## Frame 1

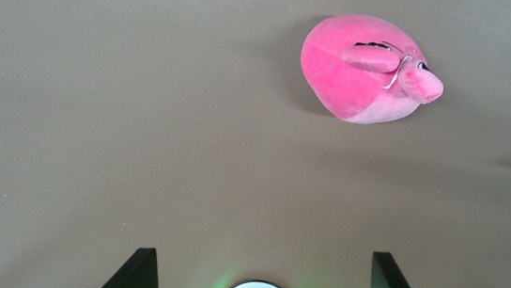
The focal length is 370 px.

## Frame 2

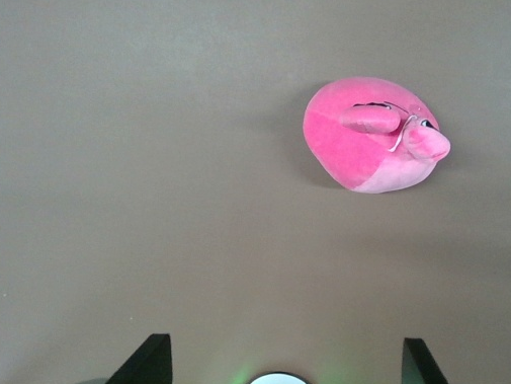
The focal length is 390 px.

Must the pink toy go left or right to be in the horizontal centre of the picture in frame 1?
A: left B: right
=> A: left
